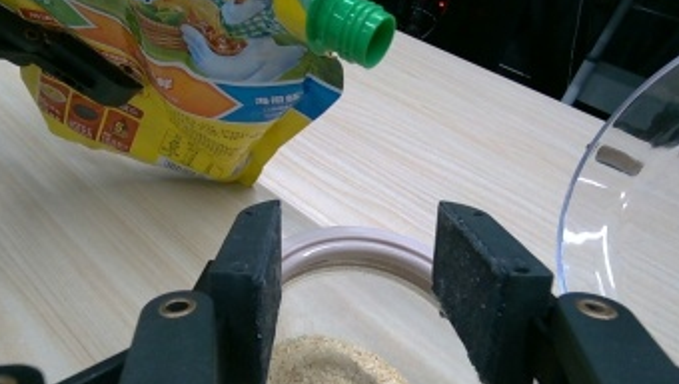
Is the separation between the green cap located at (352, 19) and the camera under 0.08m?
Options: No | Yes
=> No
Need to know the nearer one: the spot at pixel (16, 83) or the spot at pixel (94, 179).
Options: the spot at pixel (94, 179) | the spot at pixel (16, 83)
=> the spot at pixel (94, 179)
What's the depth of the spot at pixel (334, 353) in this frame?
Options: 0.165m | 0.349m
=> 0.165m
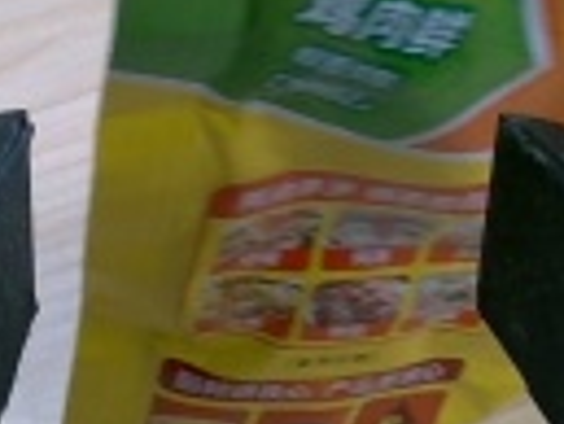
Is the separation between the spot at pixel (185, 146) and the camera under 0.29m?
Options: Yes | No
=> Yes
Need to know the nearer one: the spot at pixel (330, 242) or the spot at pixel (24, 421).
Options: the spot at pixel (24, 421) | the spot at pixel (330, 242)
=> the spot at pixel (330, 242)
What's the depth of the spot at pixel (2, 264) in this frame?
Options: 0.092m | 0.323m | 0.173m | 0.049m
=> 0.092m
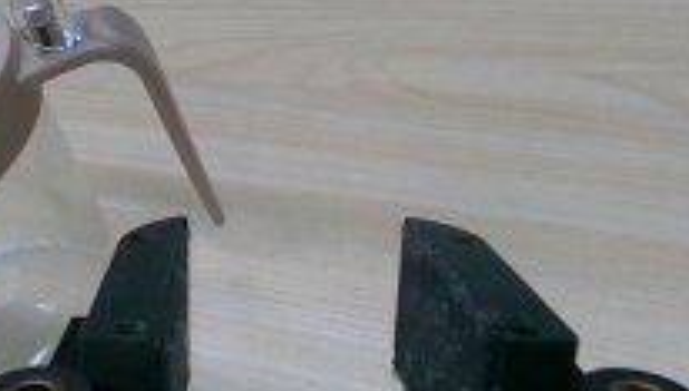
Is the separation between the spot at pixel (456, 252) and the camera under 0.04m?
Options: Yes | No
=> No
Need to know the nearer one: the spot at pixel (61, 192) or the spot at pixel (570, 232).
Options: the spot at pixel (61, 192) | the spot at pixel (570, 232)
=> the spot at pixel (61, 192)
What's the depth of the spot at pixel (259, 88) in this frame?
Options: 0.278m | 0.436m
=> 0.278m
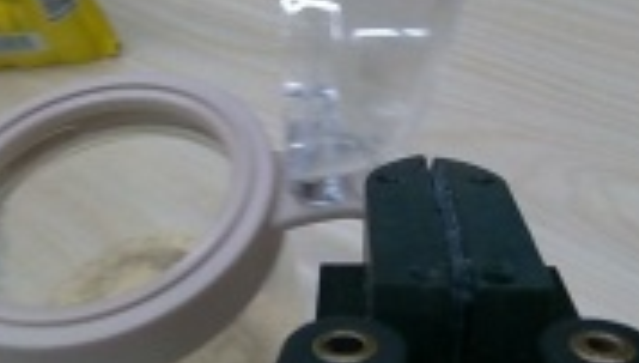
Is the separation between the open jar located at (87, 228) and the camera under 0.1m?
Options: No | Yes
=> No
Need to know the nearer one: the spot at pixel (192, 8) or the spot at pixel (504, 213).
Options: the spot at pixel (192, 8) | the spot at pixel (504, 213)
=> the spot at pixel (504, 213)
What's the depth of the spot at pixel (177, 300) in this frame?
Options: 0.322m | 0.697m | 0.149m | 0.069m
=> 0.149m
